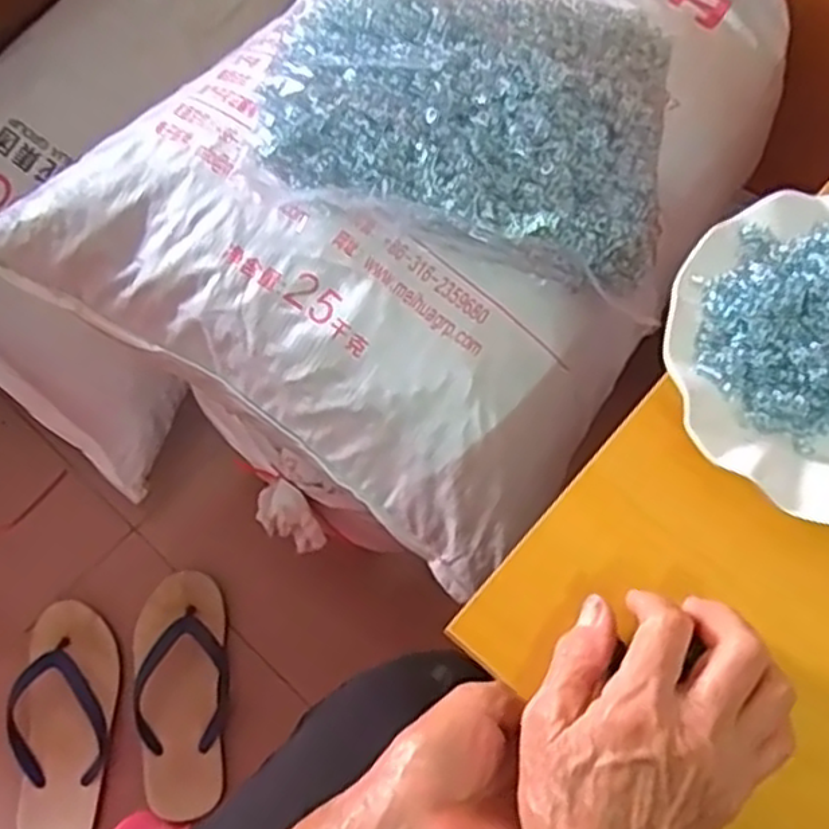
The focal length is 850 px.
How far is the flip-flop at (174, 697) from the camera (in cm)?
85.4
